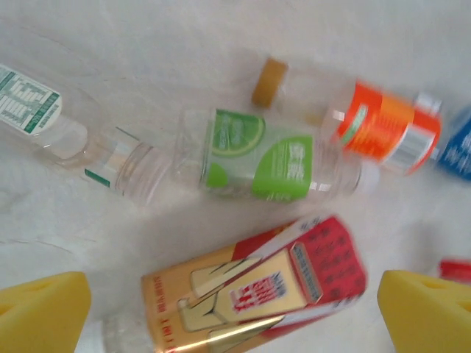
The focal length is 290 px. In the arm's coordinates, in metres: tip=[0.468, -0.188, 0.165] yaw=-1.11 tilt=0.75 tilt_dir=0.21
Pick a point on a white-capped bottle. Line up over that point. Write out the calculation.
White-capped bottle: pixel (231, 154)
Spot straight below the gripper: (200, 272)
Error right in the picture ~ 0.019 m
Error up in the picture ~ 0.076 m
Picture right, in the arm's axes = (cos(yaw), sin(yaw)) = (cos(-1.11), sin(-1.11)) = (0.445, -0.896)
Picture up, in the arm's axes = (-sin(yaw), cos(yaw)) = (0.896, 0.445)
Move = error right * picture right + error up * picture up = 0.019 * (0.445, -0.896) + 0.076 * (0.896, 0.445) = (0.077, 0.017) m
Target = tip + move = (0.468, -0.188) + (0.077, 0.017) = (0.545, -0.171) m
Length of the move = sqrt(0.077**2 + 0.017**2) = 0.079 m
Already lined up (within 0.02 m)? 0.079 >= 0.02, so no
